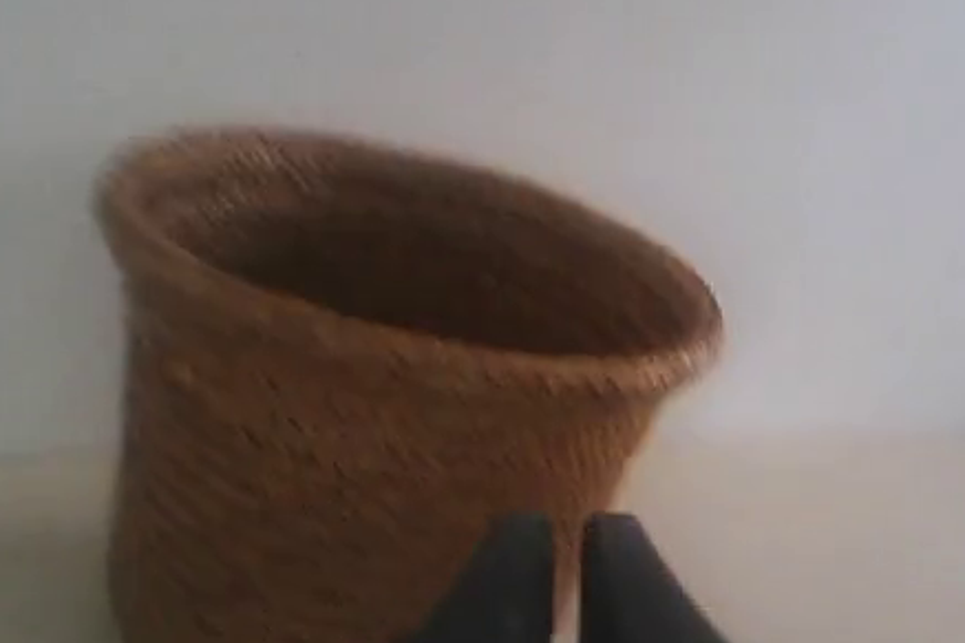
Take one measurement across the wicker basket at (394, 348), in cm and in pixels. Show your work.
Actual size ≈ 20.0 cm
Opposite edges: (125, 453), (641, 438)
Size in pixels = √((641 - 125)² + (453 - 438)²) = 516 px
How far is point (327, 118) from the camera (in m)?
0.576
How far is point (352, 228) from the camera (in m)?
0.588
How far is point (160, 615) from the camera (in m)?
0.416
